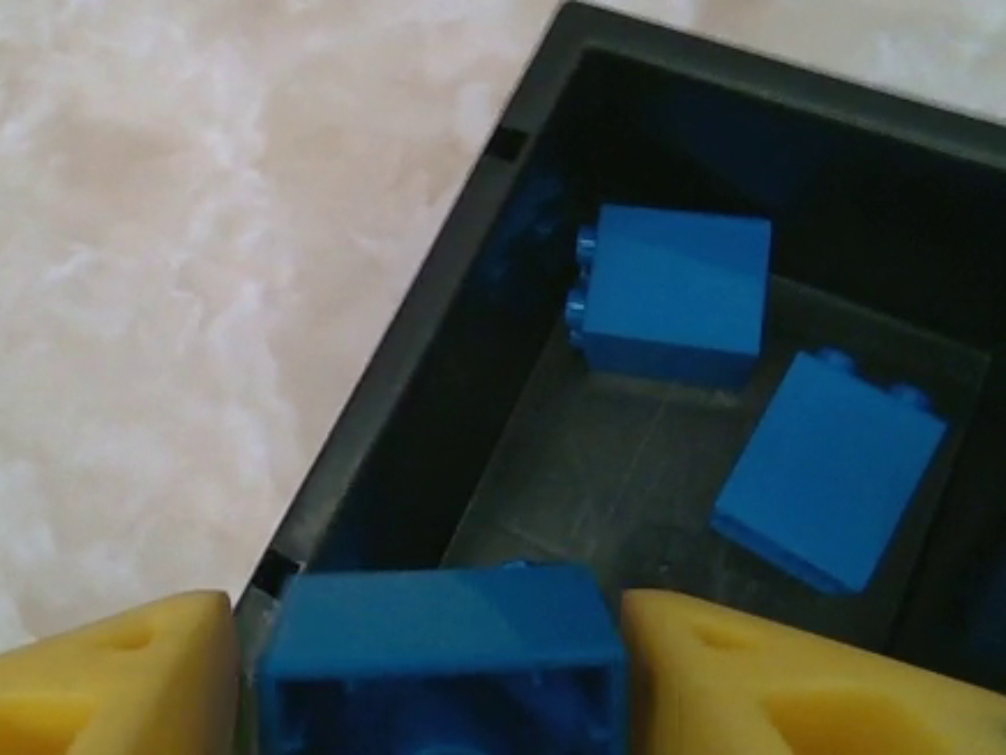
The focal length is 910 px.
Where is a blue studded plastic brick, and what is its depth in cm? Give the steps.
Pixel: (444, 654)
Opposite edges: (257, 700), (626, 700)
Size in pixels = 626 - 257 = 369 px
Physical size: about 3.4 cm
Depth = focal length * physical size / size in pixels = 910 * 3.4 / 369 = 8.4 cm
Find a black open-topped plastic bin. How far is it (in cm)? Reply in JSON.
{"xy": [377, 423], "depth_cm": 16.2}
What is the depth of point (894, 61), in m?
0.244
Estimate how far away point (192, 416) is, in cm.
25.8
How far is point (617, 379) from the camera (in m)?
0.232
